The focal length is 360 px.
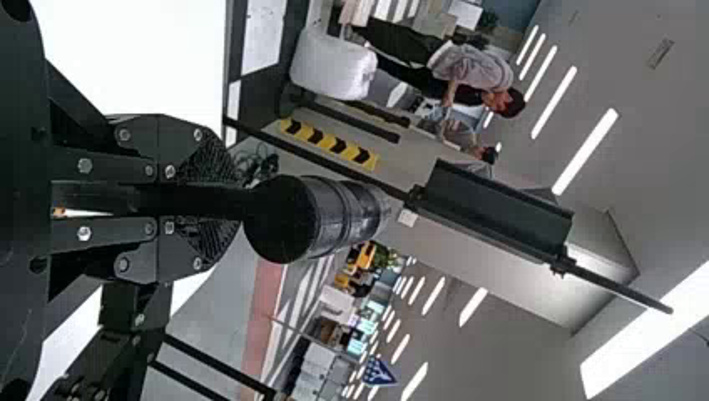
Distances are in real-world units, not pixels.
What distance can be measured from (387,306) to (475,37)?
360.65 inches

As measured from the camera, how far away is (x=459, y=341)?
5255mm

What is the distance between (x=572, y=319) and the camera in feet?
8.797

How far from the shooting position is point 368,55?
95.14 inches

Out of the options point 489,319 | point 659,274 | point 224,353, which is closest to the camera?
point 659,274

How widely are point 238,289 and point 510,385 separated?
8.850 feet

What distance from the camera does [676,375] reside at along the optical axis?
1798 millimetres

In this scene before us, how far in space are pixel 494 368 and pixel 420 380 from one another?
2.886 metres

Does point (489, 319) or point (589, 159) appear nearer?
point (589, 159)

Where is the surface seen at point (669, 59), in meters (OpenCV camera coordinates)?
(2.787, -1.238, 3.183)

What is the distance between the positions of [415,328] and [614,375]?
6.368m

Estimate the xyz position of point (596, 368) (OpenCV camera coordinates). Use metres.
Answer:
(1.557, 1.097, 2.316)

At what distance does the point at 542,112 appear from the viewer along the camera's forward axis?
6.434m

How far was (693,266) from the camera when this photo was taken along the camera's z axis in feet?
6.573

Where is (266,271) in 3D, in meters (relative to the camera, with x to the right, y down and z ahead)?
(-0.980, 0.811, 4.039)

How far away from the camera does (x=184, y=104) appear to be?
1.768ft

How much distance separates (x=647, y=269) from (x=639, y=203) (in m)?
0.628

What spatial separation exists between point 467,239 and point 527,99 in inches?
258.51

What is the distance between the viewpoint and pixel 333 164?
1.875 meters

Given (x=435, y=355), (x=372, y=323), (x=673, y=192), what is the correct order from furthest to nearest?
(x=372, y=323)
(x=435, y=355)
(x=673, y=192)

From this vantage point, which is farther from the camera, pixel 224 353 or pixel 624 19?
pixel 624 19

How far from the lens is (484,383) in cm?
385.7

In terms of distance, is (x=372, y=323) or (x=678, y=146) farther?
(x=372, y=323)
